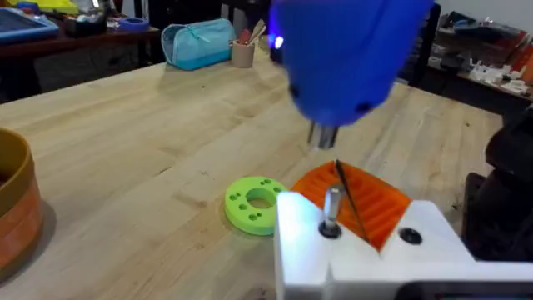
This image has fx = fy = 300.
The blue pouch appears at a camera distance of 73 centimetres.
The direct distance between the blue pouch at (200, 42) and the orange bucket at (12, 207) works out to 57 centimetres.
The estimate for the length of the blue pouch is 19 centimetres.
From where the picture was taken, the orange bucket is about 26 centimetres away.
